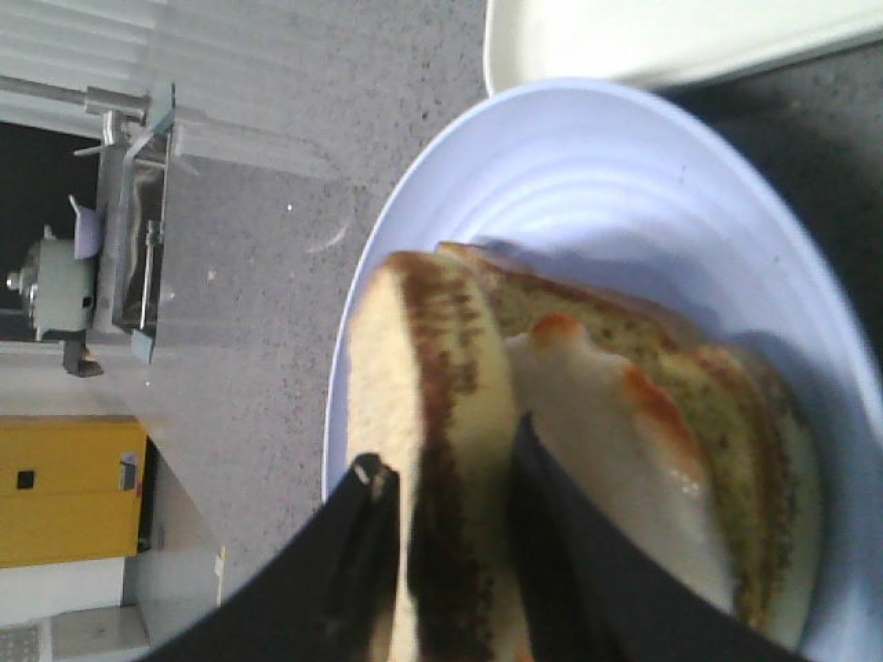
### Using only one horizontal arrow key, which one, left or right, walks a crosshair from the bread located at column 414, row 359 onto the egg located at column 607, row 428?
right

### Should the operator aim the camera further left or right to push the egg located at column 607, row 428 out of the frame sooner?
left

